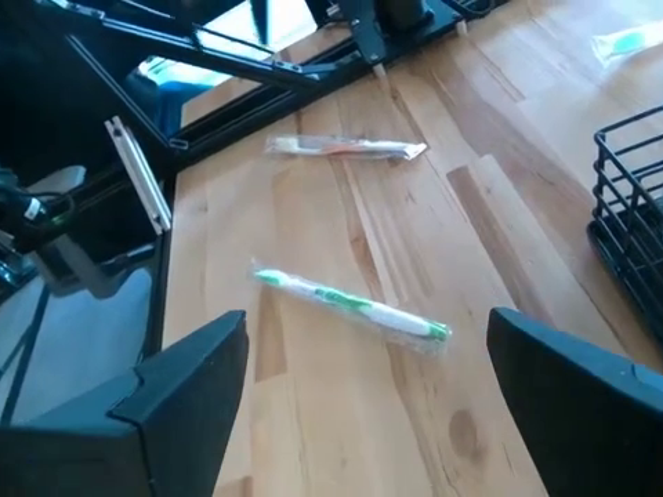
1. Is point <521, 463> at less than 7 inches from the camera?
no
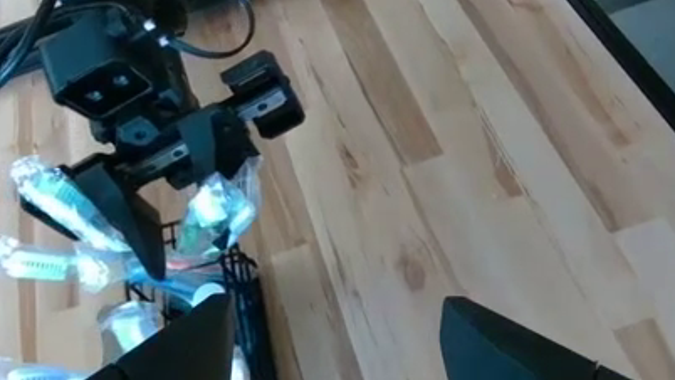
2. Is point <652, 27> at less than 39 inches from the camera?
no
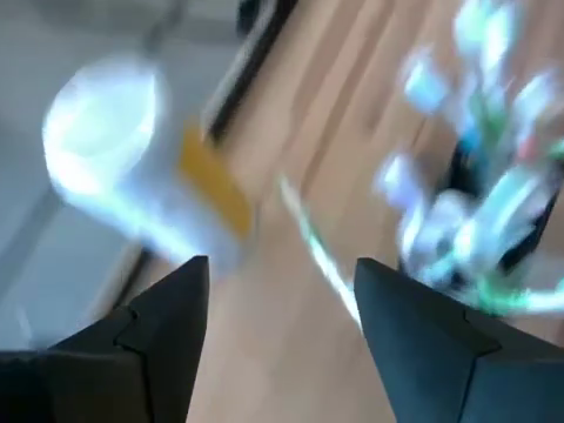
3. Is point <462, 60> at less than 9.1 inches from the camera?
no
